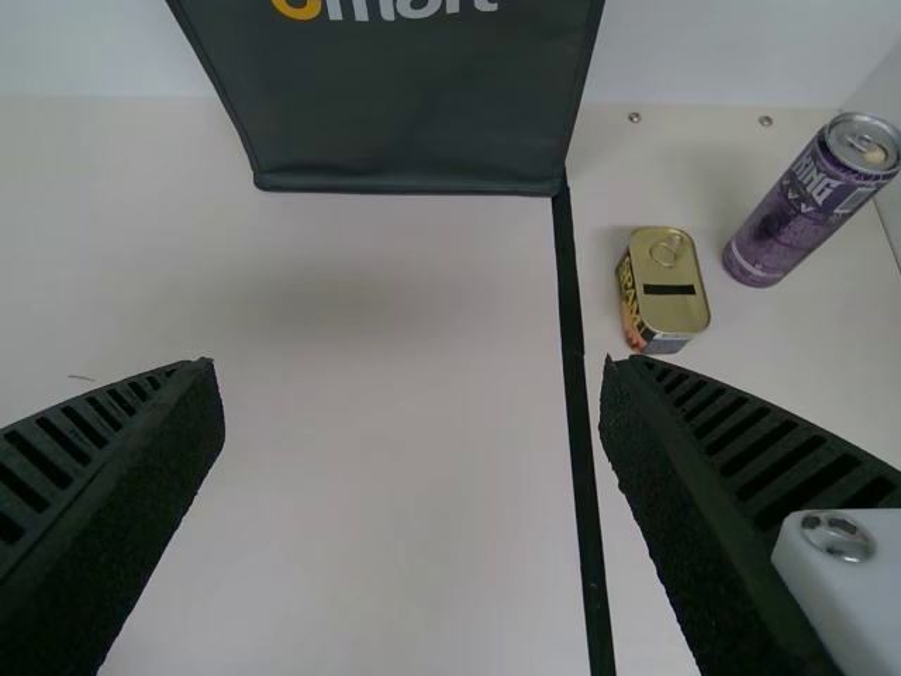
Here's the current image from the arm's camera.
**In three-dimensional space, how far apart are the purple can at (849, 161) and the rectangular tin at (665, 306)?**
0.153 metres

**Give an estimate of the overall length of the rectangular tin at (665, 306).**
0.108 metres

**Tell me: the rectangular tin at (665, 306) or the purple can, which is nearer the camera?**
the purple can

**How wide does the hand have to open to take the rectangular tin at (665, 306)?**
0.064 metres

